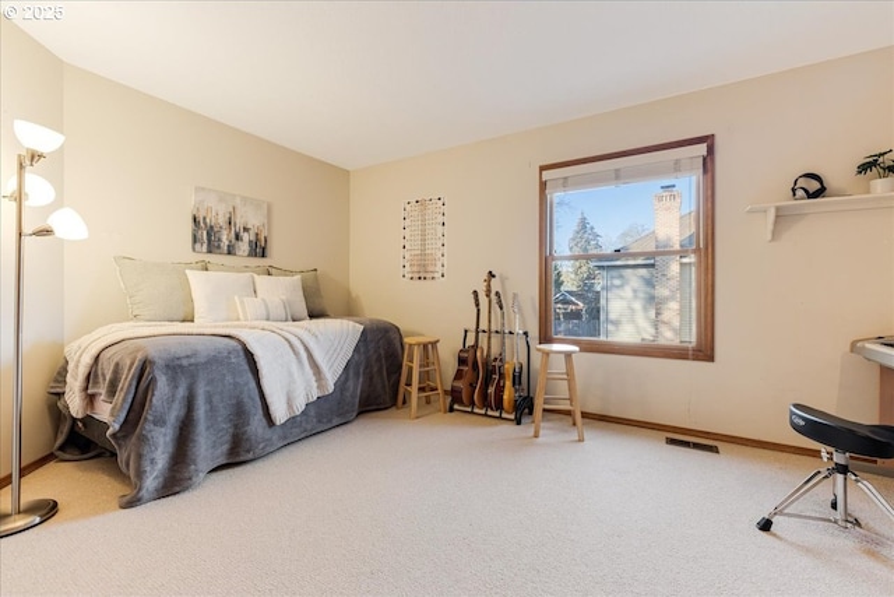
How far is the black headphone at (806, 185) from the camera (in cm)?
226.1
